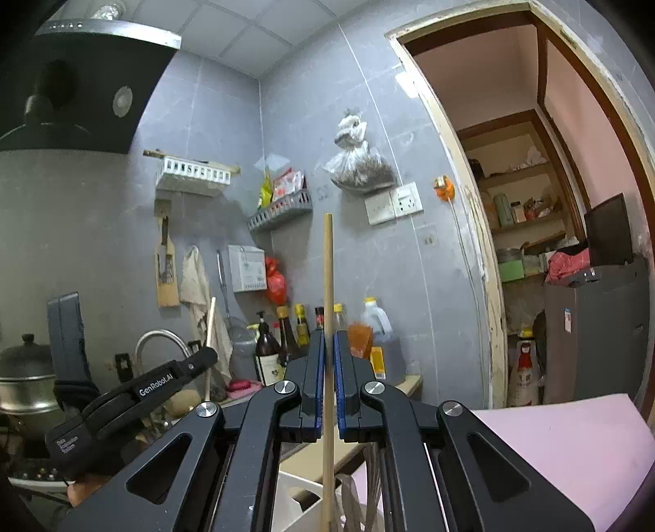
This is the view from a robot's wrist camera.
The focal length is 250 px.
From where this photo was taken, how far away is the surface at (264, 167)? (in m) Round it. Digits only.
1.07

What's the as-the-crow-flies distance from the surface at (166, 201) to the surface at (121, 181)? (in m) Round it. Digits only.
0.18

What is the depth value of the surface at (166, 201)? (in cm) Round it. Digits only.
70

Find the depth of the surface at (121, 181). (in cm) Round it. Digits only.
57

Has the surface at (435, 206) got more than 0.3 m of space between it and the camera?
Yes

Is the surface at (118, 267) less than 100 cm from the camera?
Yes

